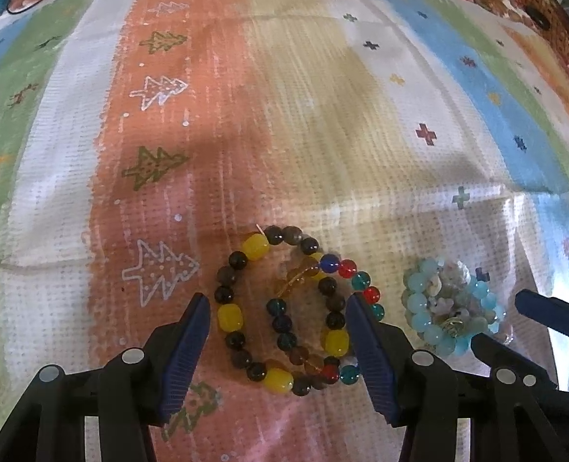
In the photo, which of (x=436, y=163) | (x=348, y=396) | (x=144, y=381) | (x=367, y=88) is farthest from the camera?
(x=367, y=88)

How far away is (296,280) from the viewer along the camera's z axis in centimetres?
15.3

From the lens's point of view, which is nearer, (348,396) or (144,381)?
(144,381)

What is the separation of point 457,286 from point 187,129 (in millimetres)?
190

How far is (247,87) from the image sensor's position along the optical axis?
198mm

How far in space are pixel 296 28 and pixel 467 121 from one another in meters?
0.18

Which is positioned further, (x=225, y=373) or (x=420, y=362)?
(x=225, y=373)

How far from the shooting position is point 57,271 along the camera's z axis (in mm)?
131

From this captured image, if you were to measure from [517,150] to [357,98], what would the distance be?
0.579ft

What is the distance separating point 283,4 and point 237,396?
13.67 inches

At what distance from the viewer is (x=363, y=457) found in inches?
4.77

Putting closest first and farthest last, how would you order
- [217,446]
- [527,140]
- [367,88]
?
[217,446], [367,88], [527,140]

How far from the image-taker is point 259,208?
16.2cm

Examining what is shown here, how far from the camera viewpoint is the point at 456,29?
318mm

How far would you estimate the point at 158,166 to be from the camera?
0.541ft

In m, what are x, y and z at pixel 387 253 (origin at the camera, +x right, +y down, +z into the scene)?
(0.058, 0.013, 0.164)

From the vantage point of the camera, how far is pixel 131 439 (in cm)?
4.6

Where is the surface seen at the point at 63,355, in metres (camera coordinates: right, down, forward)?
(-0.114, 0.065, 0.115)

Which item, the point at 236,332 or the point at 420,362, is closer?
the point at 420,362

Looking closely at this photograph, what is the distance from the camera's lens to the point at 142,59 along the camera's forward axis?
19.7 centimetres

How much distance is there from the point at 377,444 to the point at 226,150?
0.19 m

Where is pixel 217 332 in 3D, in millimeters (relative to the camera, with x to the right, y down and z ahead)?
(-33, 50, 139)

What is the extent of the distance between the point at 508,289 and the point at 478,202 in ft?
0.21
